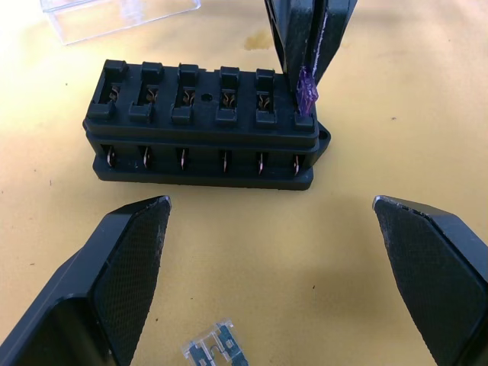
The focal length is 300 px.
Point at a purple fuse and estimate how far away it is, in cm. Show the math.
Position in the image: (307, 95)
Edge pixels: (307, 69), (307, 114)
Size in the image = 114 − 69 = 45 px
Actual size ≈ 1.6 cm
Distance = focal length × actual size / size in the image = 300 × 1.6 / 45 = 10.7 cm
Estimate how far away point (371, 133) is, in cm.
14.2
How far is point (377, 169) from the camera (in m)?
0.13
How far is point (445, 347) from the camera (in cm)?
6.7
